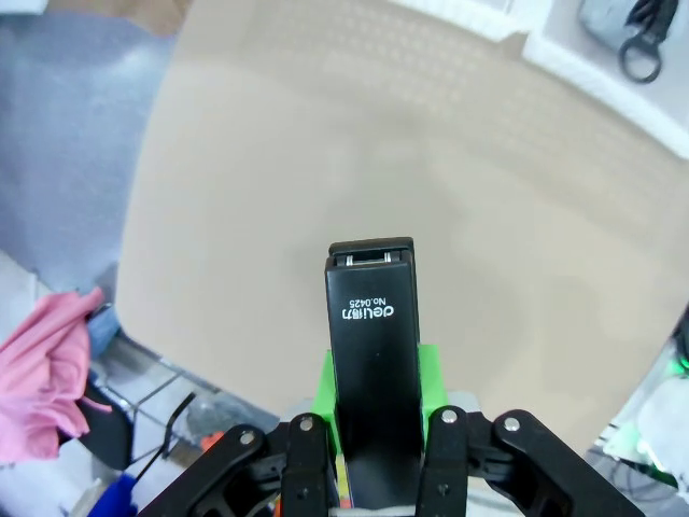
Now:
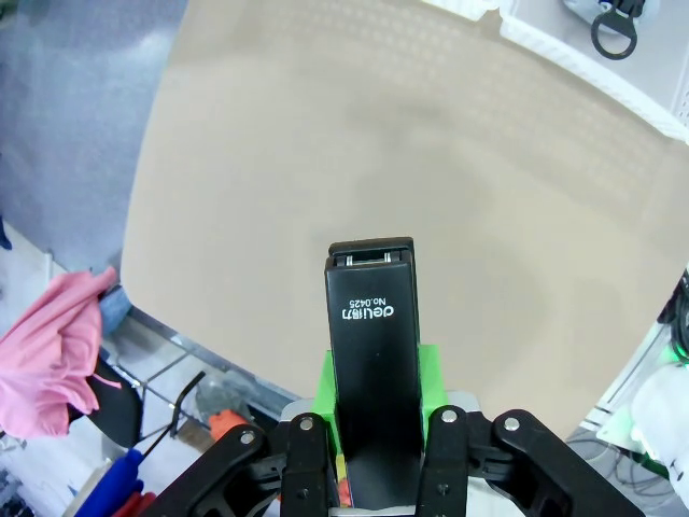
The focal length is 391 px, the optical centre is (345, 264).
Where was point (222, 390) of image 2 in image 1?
[213, 412]
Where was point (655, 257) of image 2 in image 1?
[668, 279]
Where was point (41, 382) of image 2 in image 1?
[29, 406]
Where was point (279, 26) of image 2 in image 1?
[288, 42]
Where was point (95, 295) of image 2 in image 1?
[82, 316]
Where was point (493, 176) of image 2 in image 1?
[515, 203]
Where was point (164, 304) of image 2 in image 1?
[163, 338]
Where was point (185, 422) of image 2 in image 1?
[176, 444]
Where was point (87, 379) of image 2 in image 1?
[77, 402]
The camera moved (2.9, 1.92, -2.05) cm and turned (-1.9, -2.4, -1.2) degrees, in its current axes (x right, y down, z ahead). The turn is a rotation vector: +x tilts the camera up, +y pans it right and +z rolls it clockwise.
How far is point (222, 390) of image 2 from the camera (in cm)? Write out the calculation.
In image 1: (213, 412)
Lens distortion: too large to triangulate
Depth ≈ 149.3 cm
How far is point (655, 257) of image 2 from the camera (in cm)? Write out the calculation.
In image 1: (668, 279)
Lens distortion: too large to triangulate
Depth ≈ 30.9 cm
